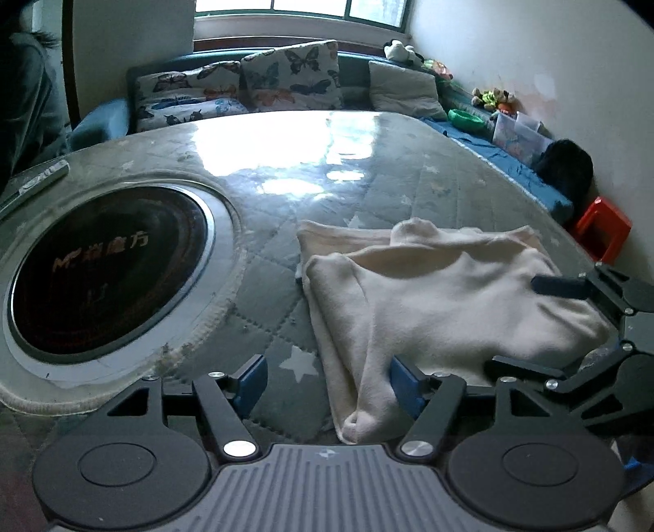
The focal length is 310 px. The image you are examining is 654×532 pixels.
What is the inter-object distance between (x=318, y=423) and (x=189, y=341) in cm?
9.8

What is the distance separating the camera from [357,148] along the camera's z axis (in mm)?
428

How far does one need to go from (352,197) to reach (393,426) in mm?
250

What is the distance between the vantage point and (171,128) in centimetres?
43.8

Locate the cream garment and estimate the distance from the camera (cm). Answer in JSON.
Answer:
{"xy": [429, 295], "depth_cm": 20.9}

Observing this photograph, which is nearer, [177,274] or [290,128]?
[177,274]

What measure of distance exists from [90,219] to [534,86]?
2497mm

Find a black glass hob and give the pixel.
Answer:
(110,278)

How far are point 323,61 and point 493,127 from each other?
4.040ft

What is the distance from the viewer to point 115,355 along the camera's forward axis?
17.0cm

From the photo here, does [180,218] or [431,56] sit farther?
[431,56]

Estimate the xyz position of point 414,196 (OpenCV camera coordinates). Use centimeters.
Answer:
(10.3, -11.0, 34.5)

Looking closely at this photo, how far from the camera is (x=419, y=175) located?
0.394 metres

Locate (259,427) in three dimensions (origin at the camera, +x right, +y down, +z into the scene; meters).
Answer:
(-0.039, 0.078, 0.155)

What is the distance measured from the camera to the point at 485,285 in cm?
22.7

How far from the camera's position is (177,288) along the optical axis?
0.714 ft

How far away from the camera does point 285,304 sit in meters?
0.215

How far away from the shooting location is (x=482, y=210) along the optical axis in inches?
13.92

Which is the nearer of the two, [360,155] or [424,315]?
[424,315]
